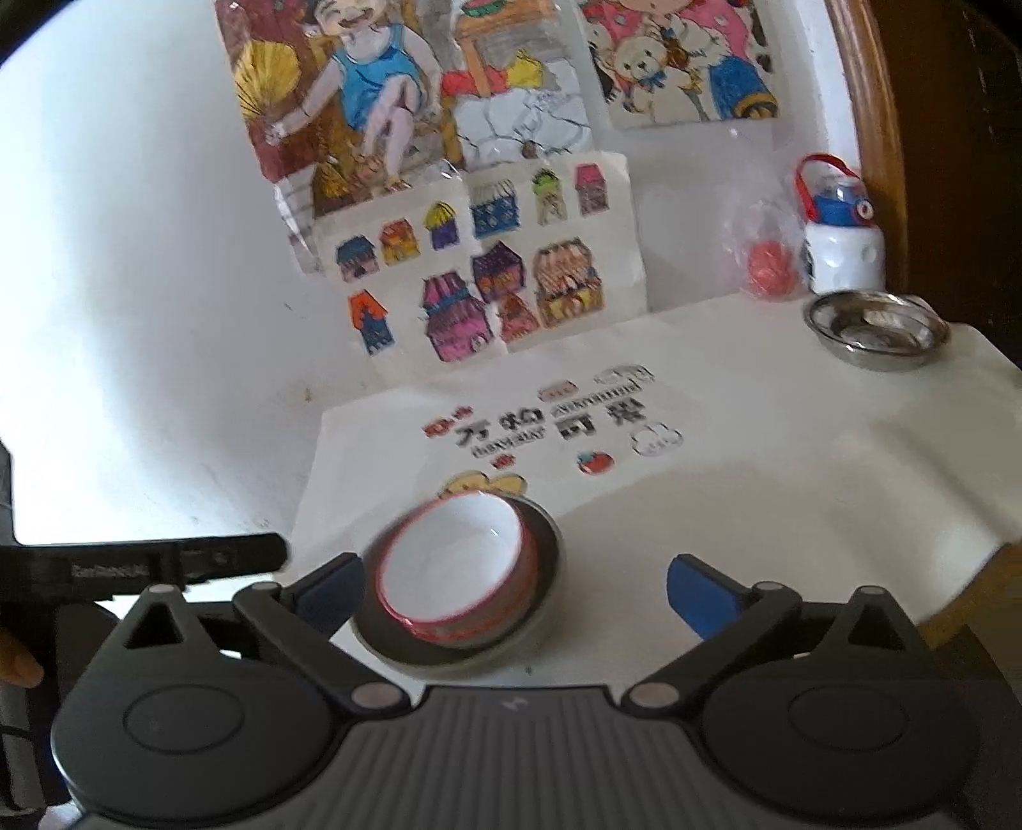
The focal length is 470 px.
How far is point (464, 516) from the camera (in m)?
0.27
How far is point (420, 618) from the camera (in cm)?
21.9
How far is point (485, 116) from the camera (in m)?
0.43
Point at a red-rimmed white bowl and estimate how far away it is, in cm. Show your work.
Location: (455, 578)
Opposite edges: (405, 628), (519, 514)
Size in the image = sqrt((519 - 405)^2 + (628 - 514)^2) = 161 px
Physical size ≈ 8.4 cm
Depth = focal length * physical size / size in the image = 470 * 8.4 / 161 = 24.5 cm
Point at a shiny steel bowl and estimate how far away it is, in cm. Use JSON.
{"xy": [874, 329], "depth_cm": 39.0}
